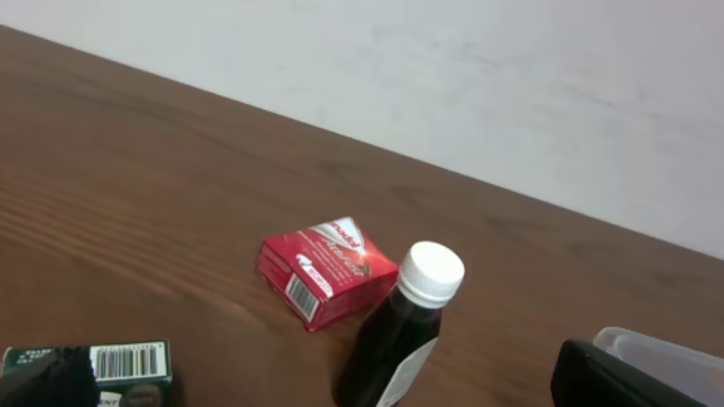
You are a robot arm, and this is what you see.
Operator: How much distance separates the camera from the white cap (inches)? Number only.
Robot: 9.5
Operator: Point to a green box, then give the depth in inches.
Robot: (116, 389), 7.9 inches
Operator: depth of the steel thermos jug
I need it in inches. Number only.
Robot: can't see any steel thermos jug
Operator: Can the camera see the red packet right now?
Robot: yes
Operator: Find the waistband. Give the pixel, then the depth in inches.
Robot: not in view
